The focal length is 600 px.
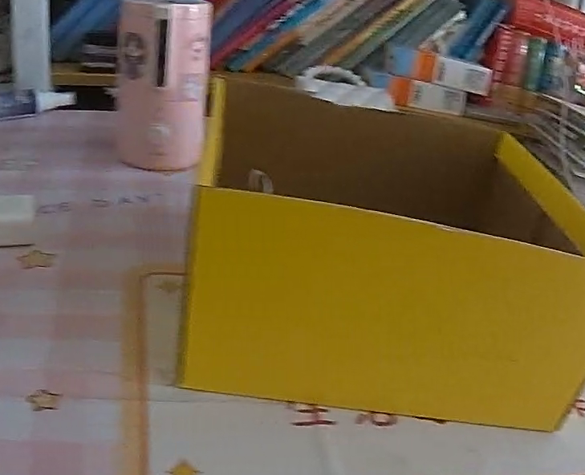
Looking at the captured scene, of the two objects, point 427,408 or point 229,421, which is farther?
point 427,408

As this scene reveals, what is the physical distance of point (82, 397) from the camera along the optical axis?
0.290 m

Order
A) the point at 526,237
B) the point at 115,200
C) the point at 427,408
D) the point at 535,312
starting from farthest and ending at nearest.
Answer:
the point at 115,200 > the point at 526,237 > the point at 427,408 > the point at 535,312

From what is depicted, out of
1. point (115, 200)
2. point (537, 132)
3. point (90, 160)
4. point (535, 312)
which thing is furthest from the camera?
point (537, 132)

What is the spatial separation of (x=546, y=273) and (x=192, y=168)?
0.381 metres

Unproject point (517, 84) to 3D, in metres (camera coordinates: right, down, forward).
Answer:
(0.383, -0.263, 0.933)

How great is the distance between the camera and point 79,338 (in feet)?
1.085

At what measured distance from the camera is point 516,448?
0.325 metres

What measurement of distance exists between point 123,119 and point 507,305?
0.401m

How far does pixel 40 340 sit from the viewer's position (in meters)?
0.322

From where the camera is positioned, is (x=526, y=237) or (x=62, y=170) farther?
(x=62, y=170)

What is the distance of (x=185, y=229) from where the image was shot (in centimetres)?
46.9

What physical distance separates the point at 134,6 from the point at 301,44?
0.356m

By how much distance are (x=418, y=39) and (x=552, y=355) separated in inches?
24.71

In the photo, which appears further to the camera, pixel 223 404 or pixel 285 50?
pixel 285 50

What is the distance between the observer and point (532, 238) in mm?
411

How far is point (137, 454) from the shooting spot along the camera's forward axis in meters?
0.265

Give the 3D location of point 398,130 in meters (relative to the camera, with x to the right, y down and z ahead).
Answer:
(0.086, -0.086, 0.469)

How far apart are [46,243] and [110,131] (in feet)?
0.871

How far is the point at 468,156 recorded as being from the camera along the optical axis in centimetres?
48.0

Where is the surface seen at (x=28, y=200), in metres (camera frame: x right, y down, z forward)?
(-0.193, -0.032, 0.416)

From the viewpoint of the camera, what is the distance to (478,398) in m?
0.324

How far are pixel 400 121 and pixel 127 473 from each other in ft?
1.098
